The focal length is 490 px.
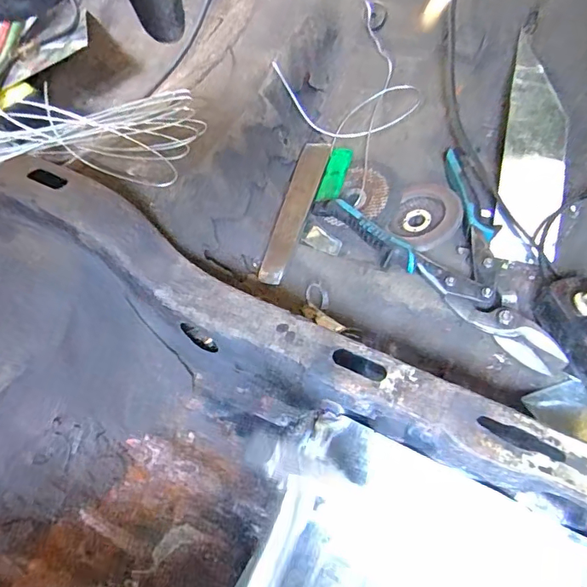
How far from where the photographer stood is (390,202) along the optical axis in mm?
500

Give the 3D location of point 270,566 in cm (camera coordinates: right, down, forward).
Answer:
(-1.3, 16.3, 29.2)

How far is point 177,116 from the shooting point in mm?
479

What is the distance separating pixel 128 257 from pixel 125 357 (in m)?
0.085

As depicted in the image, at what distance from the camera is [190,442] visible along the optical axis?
0.433 metres

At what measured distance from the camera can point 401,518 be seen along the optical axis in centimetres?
37.7

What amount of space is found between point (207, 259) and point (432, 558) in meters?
0.312

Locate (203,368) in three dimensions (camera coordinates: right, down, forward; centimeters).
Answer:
(-8.1, 6.8, 43.9)

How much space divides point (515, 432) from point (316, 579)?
187 millimetres

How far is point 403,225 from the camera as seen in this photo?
0.486 metres

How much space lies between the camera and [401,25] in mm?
542

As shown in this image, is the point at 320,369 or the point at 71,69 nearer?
the point at 320,369

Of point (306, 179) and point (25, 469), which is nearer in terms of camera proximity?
point (25, 469)

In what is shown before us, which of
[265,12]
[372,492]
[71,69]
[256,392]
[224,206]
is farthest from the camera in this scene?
[71,69]

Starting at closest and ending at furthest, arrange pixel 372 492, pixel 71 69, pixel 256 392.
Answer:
pixel 372 492 < pixel 256 392 < pixel 71 69

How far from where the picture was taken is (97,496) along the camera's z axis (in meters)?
0.402

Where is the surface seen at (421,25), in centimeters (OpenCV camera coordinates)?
(13.9, -29.1, 53.1)

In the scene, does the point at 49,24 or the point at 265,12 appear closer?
the point at 265,12

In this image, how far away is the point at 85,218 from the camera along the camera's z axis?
367mm

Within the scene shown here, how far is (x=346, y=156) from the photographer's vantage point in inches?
20.14

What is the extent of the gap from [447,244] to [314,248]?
0.420 feet

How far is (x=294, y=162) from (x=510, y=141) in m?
0.221

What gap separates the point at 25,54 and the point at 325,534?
639mm
